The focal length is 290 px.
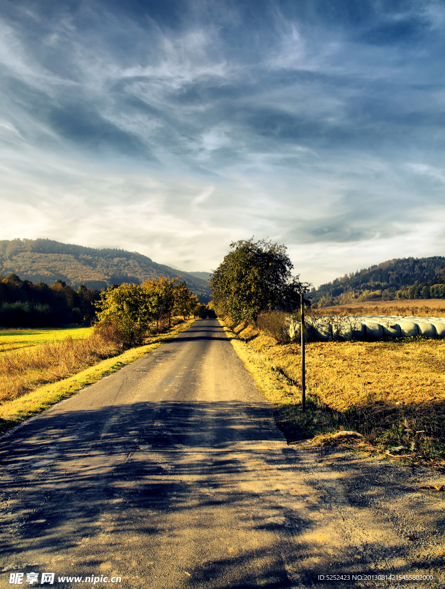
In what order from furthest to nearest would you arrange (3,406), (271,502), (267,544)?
1. (3,406)
2. (271,502)
3. (267,544)

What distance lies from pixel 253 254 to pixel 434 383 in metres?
17.5

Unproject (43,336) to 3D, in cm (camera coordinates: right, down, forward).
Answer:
(-2991, 706, 4806)

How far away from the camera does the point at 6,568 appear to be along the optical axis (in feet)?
9.67

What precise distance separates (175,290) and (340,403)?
38.2m

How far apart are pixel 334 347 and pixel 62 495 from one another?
676 inches

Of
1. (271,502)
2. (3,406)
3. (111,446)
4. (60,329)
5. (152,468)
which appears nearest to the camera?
(271,502)

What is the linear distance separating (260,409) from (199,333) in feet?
91.0

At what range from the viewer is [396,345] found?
18797 millimetres

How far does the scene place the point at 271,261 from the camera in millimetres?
25156

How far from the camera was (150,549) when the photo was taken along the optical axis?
3129 millimetres

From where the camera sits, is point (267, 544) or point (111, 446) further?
point (111, 446)

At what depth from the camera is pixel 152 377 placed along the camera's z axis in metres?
11.9

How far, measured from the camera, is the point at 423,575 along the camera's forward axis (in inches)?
109

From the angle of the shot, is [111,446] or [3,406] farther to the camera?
[3,406]

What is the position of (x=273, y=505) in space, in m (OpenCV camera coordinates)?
(0.68, 2.83, 3.85)

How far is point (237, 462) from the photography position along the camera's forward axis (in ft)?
16.5

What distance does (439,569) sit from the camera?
2.81 meters

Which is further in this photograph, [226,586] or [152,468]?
[152,468]

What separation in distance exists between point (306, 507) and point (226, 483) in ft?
3.86

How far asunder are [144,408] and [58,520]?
4420 millimetres

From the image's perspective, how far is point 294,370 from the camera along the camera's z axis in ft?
42.7

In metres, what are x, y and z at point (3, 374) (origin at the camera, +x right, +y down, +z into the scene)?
(-10.29, 3.74, 13.53)
